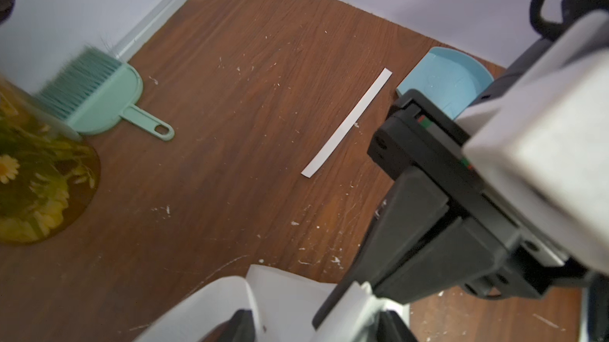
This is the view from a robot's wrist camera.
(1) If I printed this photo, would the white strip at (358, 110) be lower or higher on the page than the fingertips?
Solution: The white strip at (358, 110) is higher in the photo.
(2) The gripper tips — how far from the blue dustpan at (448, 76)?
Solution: The straight-line distance between the gripper tips and the blue dustpan at (448, 76) is 44.8cm.
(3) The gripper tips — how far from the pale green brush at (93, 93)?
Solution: The straight-line distance between the gripper tips and the pale green brush at (93, 93) is 43.8cm.
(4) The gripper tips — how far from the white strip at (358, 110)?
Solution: The straight-line distance between the gripper tips and the white strip at (358, 110) is 33.9cm.
